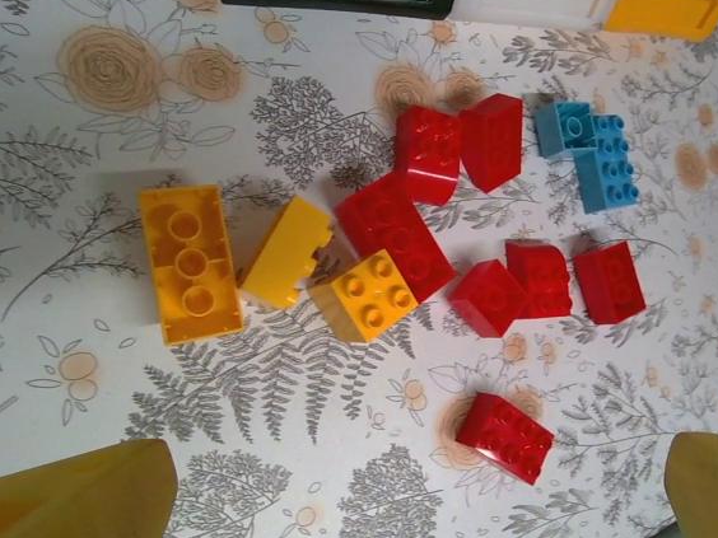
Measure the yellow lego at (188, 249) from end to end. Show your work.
True span: about 6.3 cm
Opposite edges: (177, 188), (204, 335)
Span in pixels = sqrt((204 - 177)^2 + (335 - 188)^2) = 149 px
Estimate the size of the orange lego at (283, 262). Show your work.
True span: about 5.0 cm
Opposite edges: (260, 305), (314, 206)
Span in pixels = sqrt((314 - 260)^2 + (305 - 206)^2) = 113 px
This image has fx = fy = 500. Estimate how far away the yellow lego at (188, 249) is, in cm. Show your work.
Depth = focal length * true span / span in pixels = 500 * 6.3 / 149 = 21.1 cm
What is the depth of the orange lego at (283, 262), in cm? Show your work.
Depth = focal length * true span / span in pixels = 500 * 5.0 / 113 = 22.1 cm
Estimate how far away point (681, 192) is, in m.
0.396
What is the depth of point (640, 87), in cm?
38.5
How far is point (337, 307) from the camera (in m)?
0.223
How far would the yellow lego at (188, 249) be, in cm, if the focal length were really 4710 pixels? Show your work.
Depth = focal length * true span / span in pixels = 4710 * 6.3 / 149 = 199.1 cm
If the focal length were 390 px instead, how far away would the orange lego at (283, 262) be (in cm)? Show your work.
Depth = focal length * true span / span in pixels = 390 * 5.0 / 113 = 17.3 cm
